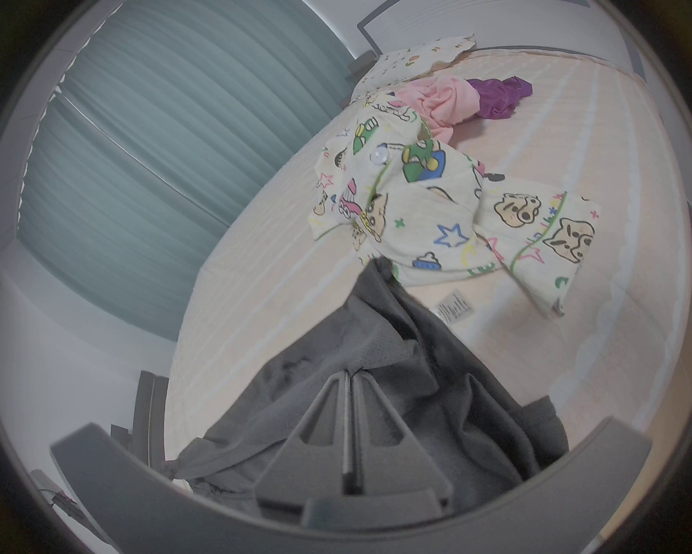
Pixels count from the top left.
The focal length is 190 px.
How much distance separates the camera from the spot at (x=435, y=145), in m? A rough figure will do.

roughly 0.13 m

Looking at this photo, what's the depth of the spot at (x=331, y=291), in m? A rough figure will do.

roughly 0.22 m

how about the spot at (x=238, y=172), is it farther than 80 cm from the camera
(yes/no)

yes

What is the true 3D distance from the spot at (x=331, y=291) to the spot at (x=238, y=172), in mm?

roughly 1472 mm

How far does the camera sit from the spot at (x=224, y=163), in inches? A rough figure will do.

roughly 43 in

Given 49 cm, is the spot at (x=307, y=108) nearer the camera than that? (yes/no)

no

